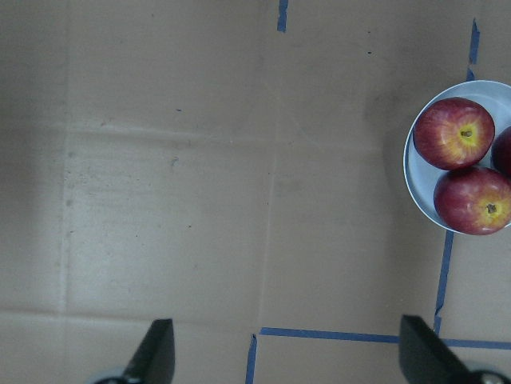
**Question:** in the photo, which way should the gripper shift sideways to get out of the way of the apple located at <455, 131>? Format: JSON
**Answer:** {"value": "left"}

**Question:** Hey, the place where the plate located at <492, 95> is: how would the apple located at <455, 131> have to move to get there, in the camera's left/right, up/down and forward/back? [cm] Roughly is fine. Count left and up and forward as positive. Format: JSON
**Answer:** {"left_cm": -8, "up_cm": 5, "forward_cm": 6}

